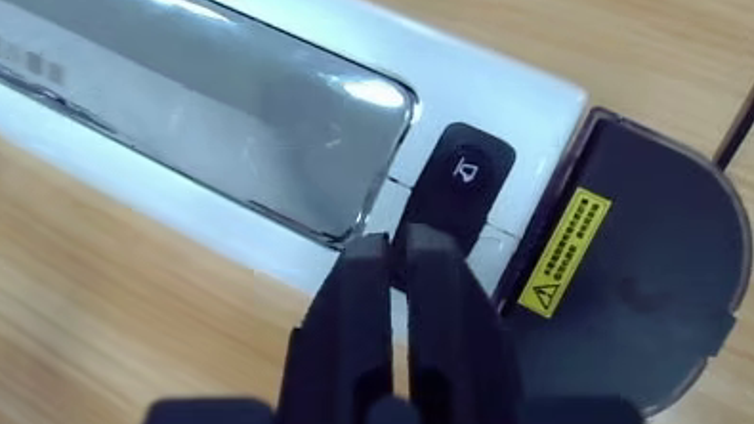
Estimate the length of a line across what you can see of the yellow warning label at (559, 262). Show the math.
Real size ≈ 4.6 cm
Opposite edges: (533, 312), (595, 194)
Size in pixels = √((595 − 533)² + (312 − 194)²) = 133 px
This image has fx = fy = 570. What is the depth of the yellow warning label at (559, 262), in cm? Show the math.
Depth = focal length × real size / size in pixels = 570 × 4.6 / 133 = 19.7 cm
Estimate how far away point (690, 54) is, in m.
0.341
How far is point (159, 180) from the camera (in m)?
0.178
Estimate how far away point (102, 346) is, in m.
0.434
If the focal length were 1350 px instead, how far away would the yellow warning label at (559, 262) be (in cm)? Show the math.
Depth = focal length × real size / size in pixels = 1350 × 4.6 / 133 = 46.7 cm
